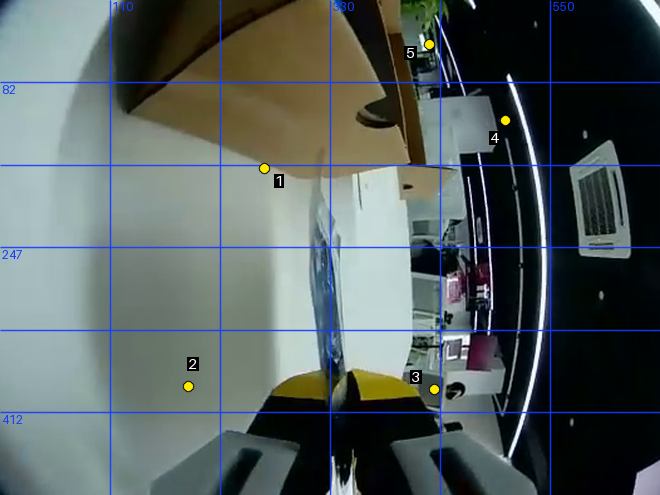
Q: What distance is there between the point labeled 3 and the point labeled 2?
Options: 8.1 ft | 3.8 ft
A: 8.1 ft
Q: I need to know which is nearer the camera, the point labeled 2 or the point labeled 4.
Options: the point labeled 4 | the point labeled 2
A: the point labeled 2
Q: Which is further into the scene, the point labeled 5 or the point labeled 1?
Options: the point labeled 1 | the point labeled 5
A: the point labeled 5
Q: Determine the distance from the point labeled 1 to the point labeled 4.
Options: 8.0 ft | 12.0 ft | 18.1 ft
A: 18.1 ft
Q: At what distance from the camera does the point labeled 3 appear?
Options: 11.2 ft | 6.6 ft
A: 6.6 ft
